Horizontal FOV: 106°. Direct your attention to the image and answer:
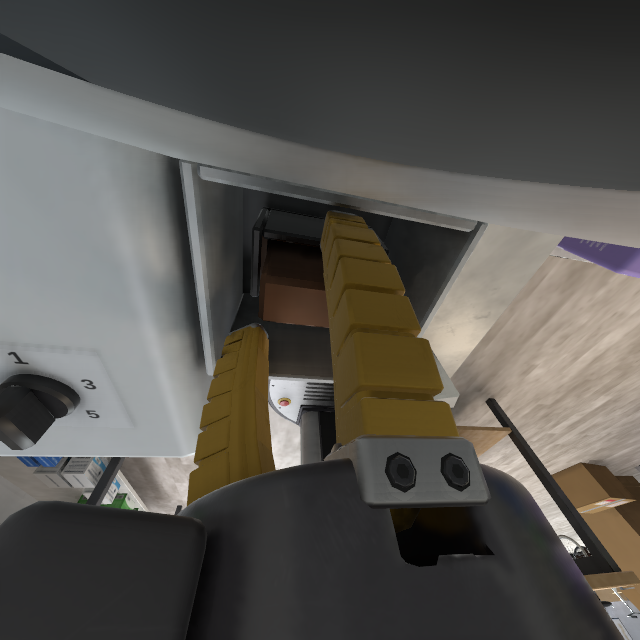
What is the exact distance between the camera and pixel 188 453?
199mm

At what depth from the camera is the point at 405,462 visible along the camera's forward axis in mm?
35

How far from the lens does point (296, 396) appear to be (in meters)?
0.846

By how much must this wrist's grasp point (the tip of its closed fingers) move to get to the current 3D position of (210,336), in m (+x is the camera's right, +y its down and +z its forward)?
(-0.062, 0.012, -0.005)

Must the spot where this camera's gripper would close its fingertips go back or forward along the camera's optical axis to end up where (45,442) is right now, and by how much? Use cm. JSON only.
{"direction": "forward", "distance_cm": 2.9}

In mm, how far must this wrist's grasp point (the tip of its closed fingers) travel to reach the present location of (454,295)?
249

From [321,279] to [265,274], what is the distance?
0.030 m

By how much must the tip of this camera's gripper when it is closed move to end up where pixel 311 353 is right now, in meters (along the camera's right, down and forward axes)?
(-0.007, 0.028, 0.041)

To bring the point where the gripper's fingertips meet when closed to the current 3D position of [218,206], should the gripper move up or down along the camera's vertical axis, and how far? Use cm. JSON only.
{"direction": "up", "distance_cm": 5.3}

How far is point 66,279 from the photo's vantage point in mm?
99

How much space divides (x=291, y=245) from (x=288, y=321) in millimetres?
55

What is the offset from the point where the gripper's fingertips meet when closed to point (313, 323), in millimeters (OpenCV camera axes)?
(-4, 5, -1)

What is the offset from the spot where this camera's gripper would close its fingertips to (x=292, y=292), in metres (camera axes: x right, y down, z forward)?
(-0.015, -0.011, -0.015)

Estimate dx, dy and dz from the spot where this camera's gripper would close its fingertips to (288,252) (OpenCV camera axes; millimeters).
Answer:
(-20, -39, 9)

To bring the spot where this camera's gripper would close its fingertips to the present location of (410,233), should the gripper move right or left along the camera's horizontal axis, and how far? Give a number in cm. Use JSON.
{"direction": "right", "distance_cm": 6.2}

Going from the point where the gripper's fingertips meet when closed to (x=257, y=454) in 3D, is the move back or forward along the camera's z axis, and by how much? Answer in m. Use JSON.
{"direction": "back", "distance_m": 0.059}

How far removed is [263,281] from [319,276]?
0.100 feet

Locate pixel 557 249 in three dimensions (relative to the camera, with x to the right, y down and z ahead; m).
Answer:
(0.678, -0.201, 0.688)

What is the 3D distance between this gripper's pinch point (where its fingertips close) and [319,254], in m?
0.043

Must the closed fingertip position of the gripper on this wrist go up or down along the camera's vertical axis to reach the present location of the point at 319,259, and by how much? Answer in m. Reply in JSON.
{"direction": "up", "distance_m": 0.035}
